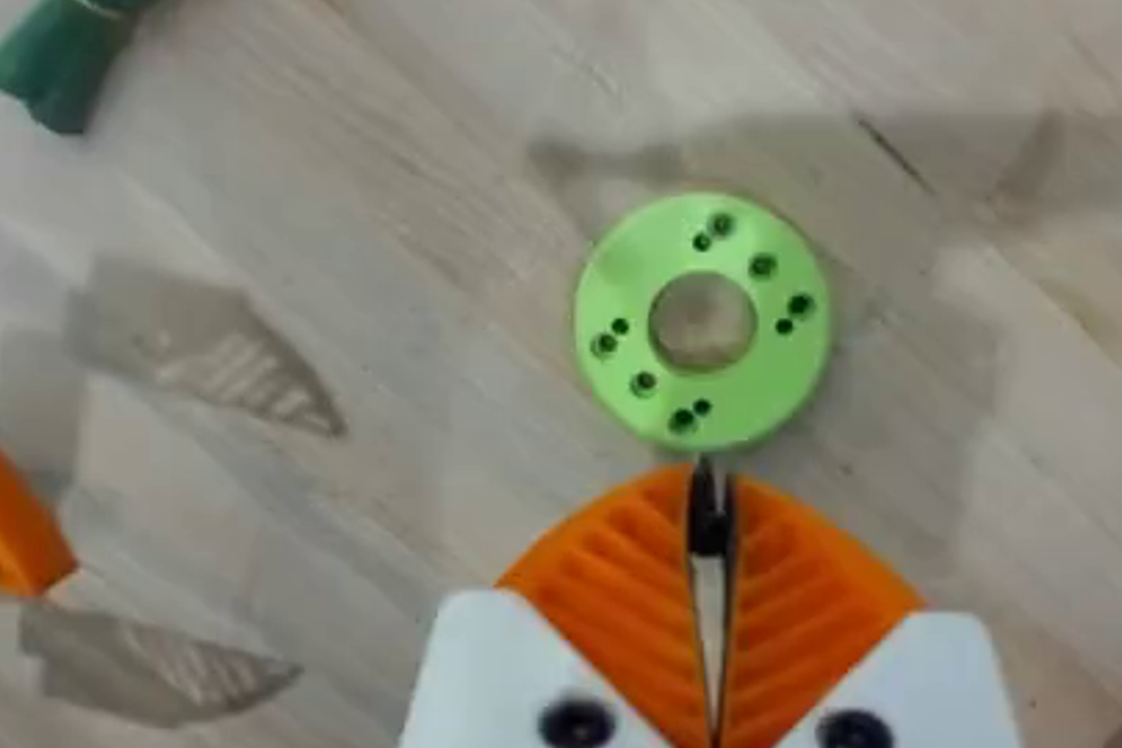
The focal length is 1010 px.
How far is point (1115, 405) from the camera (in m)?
0.375
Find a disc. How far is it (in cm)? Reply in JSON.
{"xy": [702, 325], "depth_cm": 36.5}
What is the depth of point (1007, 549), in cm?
39.1
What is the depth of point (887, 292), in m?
0.364
